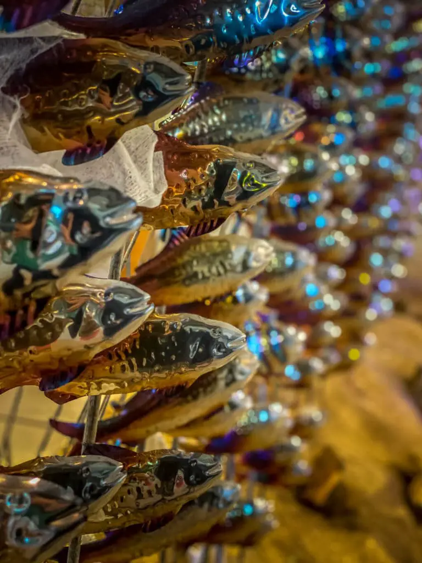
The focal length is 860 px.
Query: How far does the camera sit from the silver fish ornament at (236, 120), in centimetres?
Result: About 57.2cm.
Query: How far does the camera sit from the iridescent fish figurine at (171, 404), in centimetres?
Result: About 56.6cm.
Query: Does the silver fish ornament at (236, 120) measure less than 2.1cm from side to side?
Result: nope
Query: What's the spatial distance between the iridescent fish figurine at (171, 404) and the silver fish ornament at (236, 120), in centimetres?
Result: That's roughly 19.2cm.
